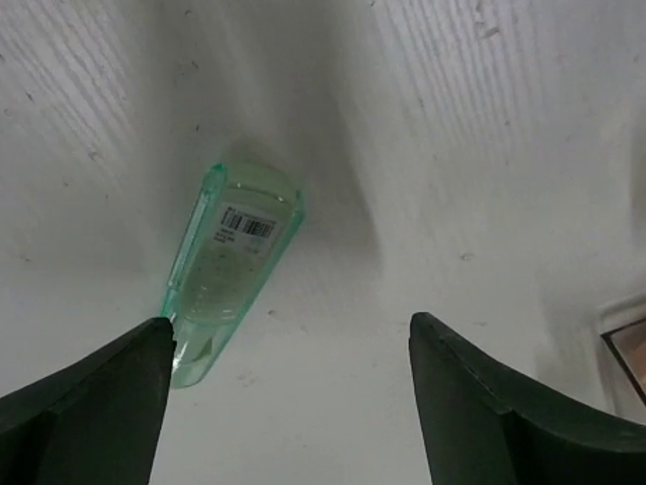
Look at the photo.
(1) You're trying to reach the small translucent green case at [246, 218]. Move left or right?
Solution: left
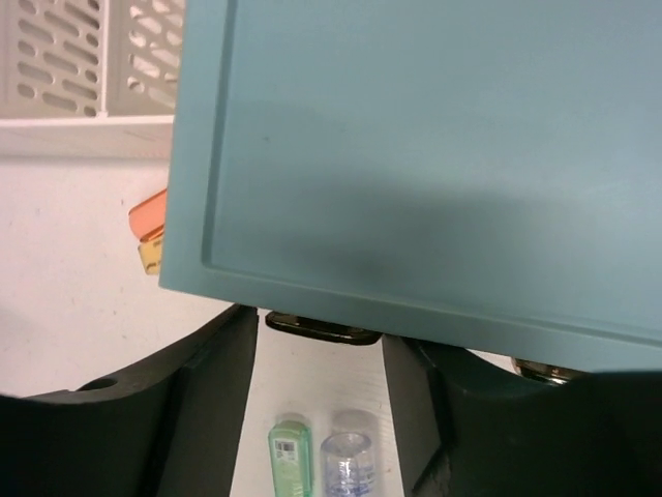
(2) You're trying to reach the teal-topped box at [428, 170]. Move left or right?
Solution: right
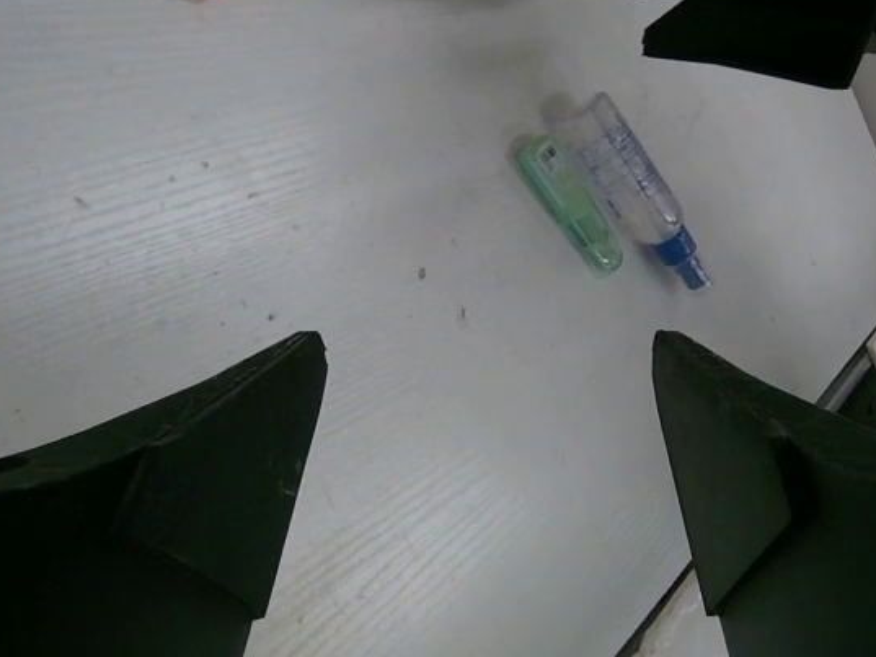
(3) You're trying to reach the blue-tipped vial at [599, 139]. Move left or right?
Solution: right
